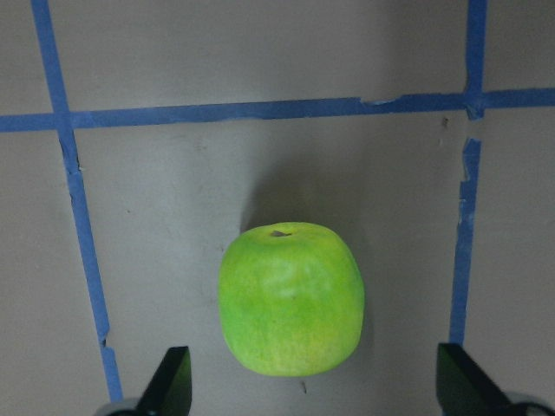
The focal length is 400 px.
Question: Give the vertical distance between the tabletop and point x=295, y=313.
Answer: Its height is 0.07 meters.

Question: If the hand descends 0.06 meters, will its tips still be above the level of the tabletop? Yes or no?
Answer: Yes.

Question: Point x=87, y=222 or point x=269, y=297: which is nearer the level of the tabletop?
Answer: Point x=87, y=222 is lower.

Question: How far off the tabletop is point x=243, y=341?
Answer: Its height is 0.07 meters.

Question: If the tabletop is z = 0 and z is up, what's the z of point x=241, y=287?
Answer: It's 0.06 meters up.

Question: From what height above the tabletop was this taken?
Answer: The camera is at 0.24 meters.

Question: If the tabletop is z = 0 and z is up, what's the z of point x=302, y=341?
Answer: Its height is 0.08 meters.

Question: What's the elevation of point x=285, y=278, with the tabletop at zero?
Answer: It's 0.07 meters up.

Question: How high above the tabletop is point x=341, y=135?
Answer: Its height is 0.00 meters.

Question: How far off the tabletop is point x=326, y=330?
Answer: It's 0.07 meters up.

